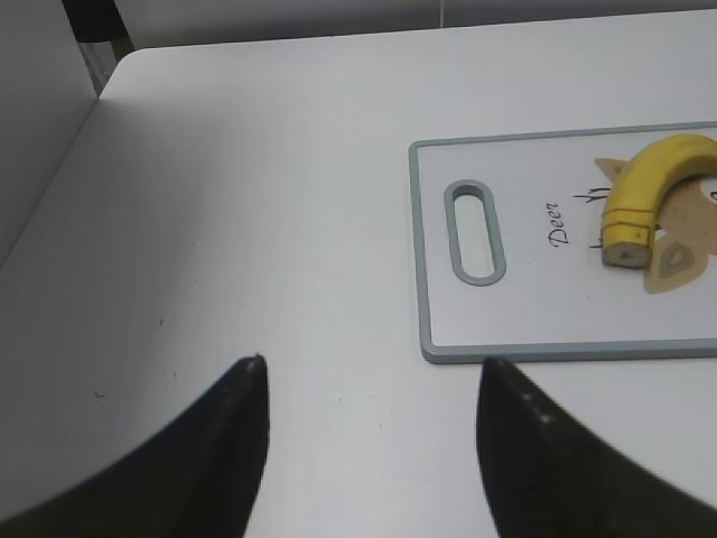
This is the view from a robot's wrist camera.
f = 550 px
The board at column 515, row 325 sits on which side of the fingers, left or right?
right
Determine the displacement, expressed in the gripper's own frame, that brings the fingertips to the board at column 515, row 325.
right 103 mm, then down 110 mm, then forward 240 mm
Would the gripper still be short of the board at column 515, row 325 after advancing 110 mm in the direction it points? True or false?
true
